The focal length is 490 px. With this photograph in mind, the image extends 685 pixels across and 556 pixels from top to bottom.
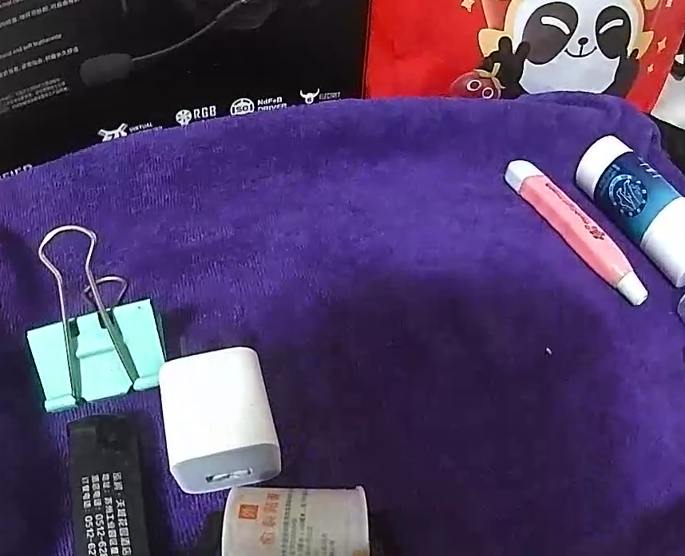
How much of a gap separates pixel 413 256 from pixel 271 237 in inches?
2.15

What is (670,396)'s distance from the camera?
15.6cm

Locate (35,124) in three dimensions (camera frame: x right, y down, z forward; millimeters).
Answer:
(-135, -80, 187)

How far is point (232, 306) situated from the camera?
0.163 meters

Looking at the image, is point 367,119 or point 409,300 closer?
point 409,300

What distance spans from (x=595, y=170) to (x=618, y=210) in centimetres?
2.2

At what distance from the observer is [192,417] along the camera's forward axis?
0.108 meters

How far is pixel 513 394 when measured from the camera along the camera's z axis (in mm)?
149

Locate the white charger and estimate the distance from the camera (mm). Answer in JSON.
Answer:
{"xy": [219, 419], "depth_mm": 108}

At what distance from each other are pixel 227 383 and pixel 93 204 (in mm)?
105

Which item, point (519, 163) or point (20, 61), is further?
point (519, 163)

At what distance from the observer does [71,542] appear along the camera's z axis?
104 millimetres

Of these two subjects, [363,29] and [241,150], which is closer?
[241,150]

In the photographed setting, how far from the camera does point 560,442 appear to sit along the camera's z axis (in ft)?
0.456

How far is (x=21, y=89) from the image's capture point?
173 mm

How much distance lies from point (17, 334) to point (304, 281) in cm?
10.1

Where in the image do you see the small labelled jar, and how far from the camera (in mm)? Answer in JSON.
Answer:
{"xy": [295, 547], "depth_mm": 87}

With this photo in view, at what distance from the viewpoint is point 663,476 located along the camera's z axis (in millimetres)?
133

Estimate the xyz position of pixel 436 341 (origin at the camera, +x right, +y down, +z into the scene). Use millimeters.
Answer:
(31, 20, 160)
